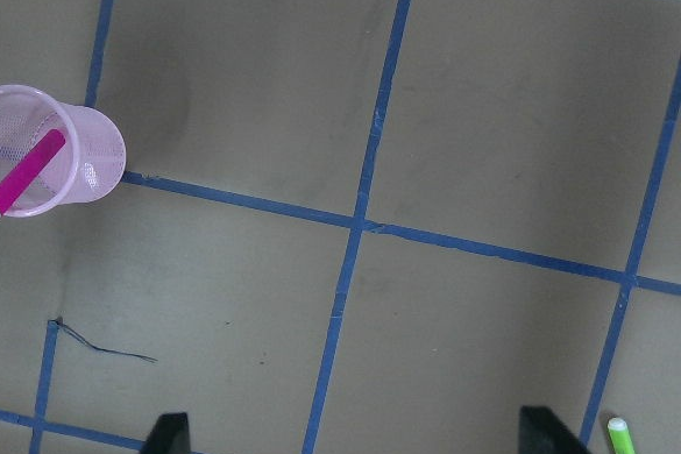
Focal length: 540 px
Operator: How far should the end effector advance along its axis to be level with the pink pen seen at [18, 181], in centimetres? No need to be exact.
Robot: about 21 cm
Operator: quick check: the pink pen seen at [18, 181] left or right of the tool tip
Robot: left
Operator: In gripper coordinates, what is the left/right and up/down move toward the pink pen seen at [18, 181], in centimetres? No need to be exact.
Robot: left: 21 cm and up: 7 cm
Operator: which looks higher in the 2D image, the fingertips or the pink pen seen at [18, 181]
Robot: the pink pen seen at [18, 181]
